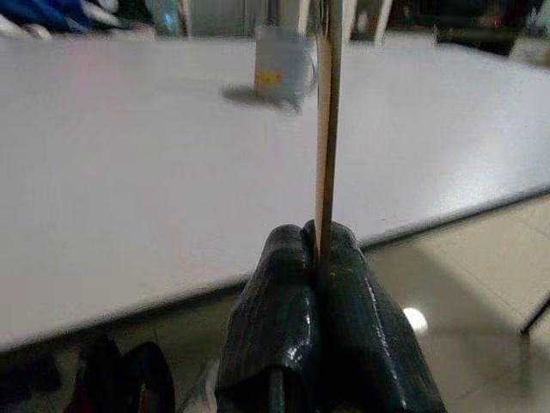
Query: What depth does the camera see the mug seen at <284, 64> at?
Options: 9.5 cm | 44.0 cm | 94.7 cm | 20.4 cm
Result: 44.0 cm
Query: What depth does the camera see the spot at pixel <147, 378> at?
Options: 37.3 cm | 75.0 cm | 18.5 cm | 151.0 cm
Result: 75.0 cm
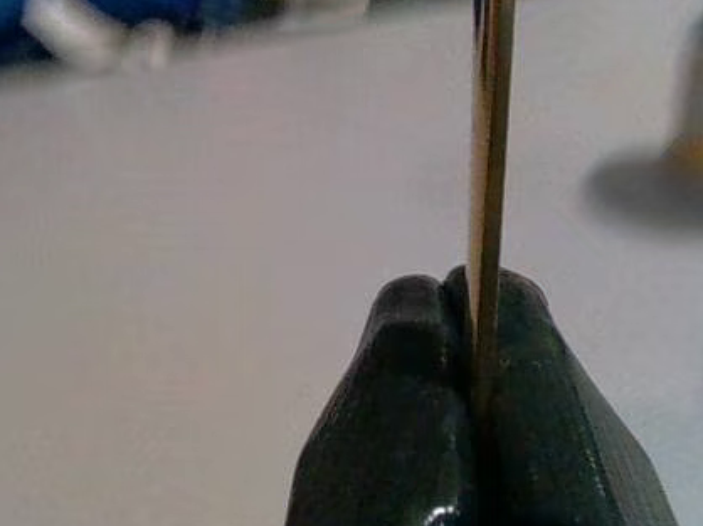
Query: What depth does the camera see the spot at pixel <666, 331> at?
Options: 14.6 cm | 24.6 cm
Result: 24.6 cm
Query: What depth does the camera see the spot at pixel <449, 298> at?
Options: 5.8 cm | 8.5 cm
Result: 8.5 cm
